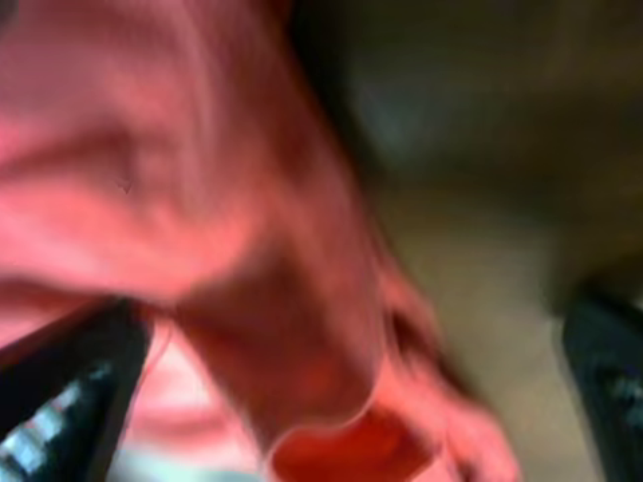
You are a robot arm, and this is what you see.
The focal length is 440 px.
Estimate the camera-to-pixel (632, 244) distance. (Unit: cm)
7.6
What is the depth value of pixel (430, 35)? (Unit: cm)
7.4
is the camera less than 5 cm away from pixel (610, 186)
No
